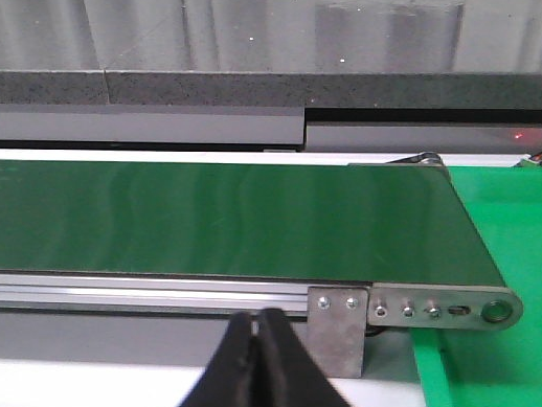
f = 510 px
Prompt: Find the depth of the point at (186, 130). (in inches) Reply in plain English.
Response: Relative to the camera, the point at (186, 130) sits at a depth of 23.9 inches.

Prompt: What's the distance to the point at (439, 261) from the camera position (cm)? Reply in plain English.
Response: The range from the camera to the point at (439, 261) is 30.3 centimeters.

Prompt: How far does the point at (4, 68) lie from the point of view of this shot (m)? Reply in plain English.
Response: The range from the camera to the point at (4, 68) is 0.580 meters.

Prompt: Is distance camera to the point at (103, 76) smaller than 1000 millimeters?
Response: yes

